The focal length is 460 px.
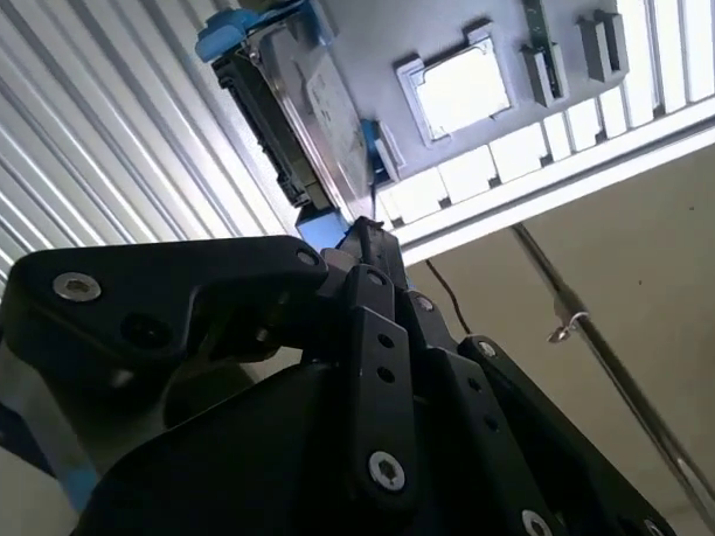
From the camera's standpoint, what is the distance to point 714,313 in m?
1.38

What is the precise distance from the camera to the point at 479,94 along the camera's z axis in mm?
291

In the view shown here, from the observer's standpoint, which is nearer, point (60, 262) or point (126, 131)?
point (60, 262)

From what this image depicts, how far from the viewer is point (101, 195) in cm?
34.9

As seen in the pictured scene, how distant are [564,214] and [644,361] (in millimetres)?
645

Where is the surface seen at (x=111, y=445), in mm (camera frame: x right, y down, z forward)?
(-35, 25, 65)

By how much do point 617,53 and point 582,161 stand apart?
8.3cm

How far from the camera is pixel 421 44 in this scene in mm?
285

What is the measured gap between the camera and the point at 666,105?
314 millimetres

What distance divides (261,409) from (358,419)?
0.02m

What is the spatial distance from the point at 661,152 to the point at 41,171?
17.85 inches

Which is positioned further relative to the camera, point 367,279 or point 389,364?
point 367,279

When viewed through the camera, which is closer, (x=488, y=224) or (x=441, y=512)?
(x=441, y=512)

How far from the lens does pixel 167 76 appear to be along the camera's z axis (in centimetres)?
30.2

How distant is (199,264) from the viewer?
91 mm

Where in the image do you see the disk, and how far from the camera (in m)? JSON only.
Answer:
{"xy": [302, 109], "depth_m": 0.175}

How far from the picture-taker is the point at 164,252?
0.09 m

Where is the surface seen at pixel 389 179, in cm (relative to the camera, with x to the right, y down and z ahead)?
(2.2, -6.2, 32.2)
